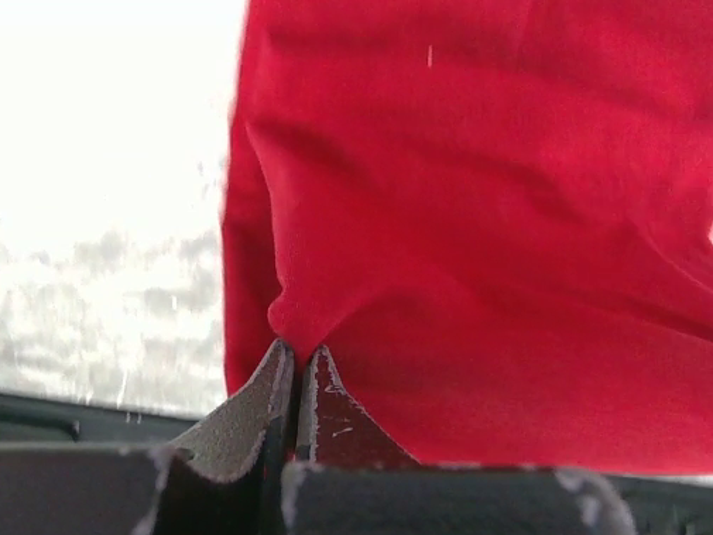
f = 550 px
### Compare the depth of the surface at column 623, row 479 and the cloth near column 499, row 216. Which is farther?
the surface at column 623, row 479

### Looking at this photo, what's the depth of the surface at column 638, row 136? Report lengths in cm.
26.8 cm

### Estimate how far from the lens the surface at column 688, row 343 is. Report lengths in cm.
25.0 cm

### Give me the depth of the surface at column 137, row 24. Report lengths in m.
0.224 m

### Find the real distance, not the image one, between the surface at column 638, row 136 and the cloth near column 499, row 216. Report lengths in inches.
3.2 in

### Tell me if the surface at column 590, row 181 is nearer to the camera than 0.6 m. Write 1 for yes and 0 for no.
1

